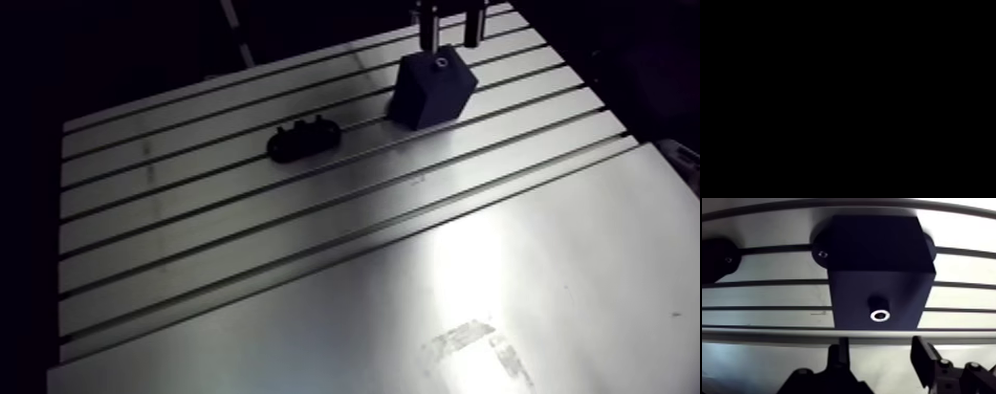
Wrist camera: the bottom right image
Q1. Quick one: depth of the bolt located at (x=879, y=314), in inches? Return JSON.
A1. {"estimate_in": 7.4}

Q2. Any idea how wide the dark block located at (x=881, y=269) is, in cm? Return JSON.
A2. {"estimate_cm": 7.3}

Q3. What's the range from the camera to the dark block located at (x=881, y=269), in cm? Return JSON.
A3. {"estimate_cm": 15.8}

